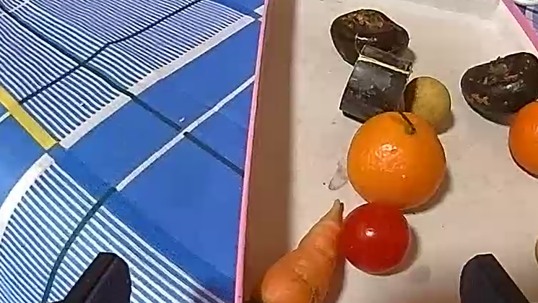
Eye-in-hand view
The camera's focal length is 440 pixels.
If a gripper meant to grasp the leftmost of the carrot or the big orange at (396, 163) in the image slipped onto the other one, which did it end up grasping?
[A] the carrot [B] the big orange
B
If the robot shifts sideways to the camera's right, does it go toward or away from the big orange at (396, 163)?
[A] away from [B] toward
B
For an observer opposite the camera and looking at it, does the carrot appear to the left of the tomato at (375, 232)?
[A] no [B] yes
A
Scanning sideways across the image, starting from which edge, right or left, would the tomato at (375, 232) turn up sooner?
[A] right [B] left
A
